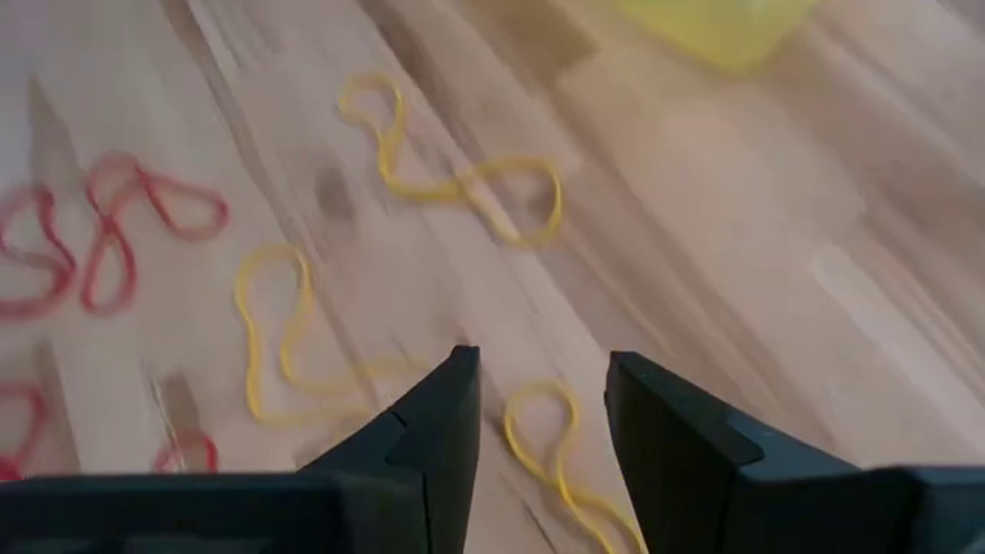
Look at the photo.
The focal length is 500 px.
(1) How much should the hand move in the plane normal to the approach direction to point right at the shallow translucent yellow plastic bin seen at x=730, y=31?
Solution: 9.8 cm right, 8.3 cm up
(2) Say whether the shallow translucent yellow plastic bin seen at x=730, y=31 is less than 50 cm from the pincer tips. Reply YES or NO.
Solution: YES
